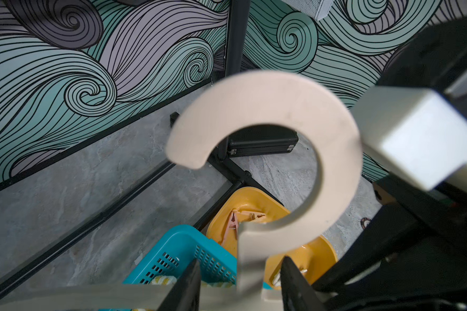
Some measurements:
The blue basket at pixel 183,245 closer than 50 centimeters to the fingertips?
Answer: Yep
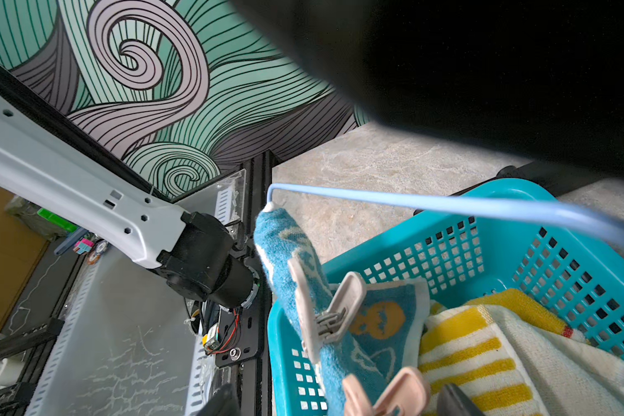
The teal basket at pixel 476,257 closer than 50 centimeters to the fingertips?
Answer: Yep
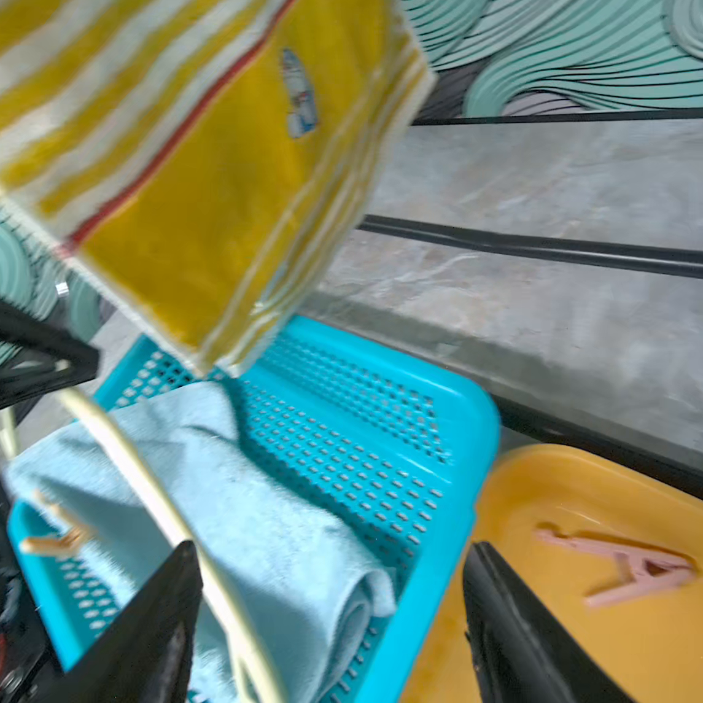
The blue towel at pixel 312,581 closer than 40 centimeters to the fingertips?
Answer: Yep
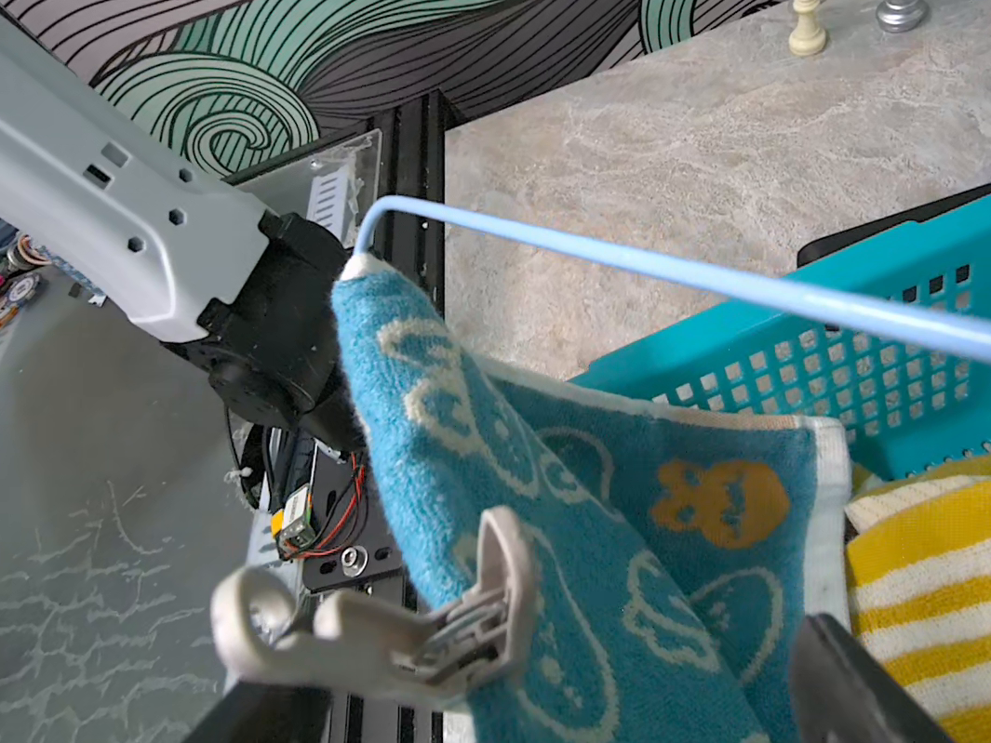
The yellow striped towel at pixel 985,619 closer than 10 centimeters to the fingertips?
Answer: Nope
